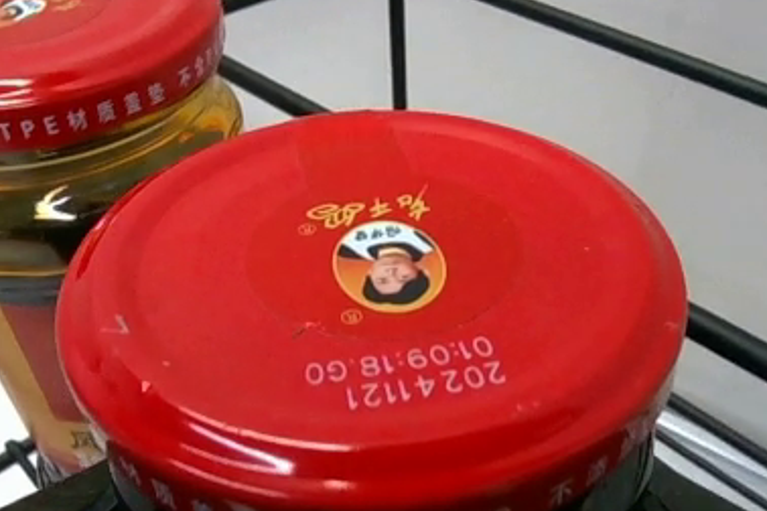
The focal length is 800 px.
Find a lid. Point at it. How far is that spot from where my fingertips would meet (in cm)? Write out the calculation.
Where the fingertips would meet: at (392, 423), depth ≈ 14.9 cm
Lid: at (376, 331), depth ≈ 7.4 cm
Forward = object depth - fingertip depth = 7.4 - 14.9 = -7.5 cm
Right of the fingertips ≈ 0.1 cm
Down from the fingertips ≈ -1.8 cm
Total distance = sqrt(forward^2 + right^2 + down^2) = sqrt((-7.5)^2 + 0.1^2 + (-1.8)^2) = 7.7 cm
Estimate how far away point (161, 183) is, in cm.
9.4
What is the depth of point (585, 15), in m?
0.331
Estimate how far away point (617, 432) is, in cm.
7.1
